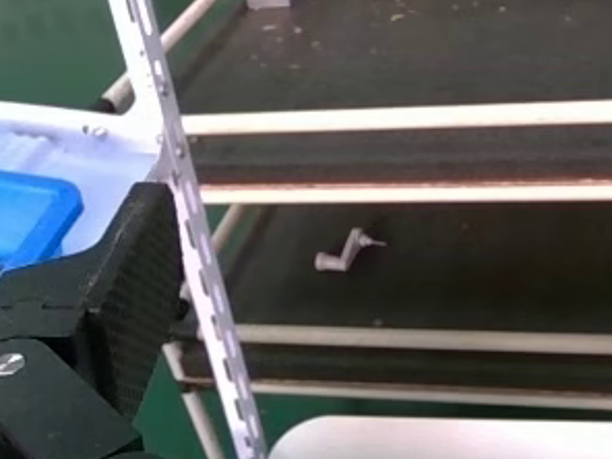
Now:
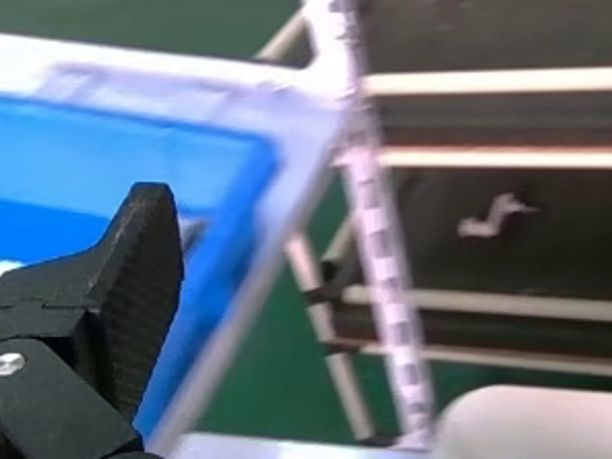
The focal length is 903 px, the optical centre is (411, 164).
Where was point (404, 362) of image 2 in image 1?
[232, 398]
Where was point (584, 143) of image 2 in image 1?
[421, 179]
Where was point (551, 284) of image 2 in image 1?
[400, 315]
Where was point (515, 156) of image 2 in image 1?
[357, 192]
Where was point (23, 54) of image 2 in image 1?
out of view
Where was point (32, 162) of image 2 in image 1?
out of view
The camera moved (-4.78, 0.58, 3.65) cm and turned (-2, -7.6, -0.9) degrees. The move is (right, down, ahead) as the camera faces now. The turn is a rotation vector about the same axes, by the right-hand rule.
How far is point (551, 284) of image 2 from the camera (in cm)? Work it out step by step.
Same point in image 1: (400, 315)
Lens distortion: small
Without the rotation = (400, 315) rotated by (2, 7.6, 0.9) degrees = (518, 284)
Parallax in x = 518 − 551 = -33 px
Pixels from centre = 518 − 411 = 107 px
Depth = (focal length × move right − pixels from centre × move ahead) / parallax = (903 × (-4.78) − 107 × 3.65) / (-33) = (-4316.34 − 390.55) / (-33) = -4706.89 / (-33) = 142.6 cm
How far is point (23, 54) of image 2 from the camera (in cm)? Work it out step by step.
Same point in image 1: out of view, so can't triangulate
Estimated depth ≈ 70.9 cm
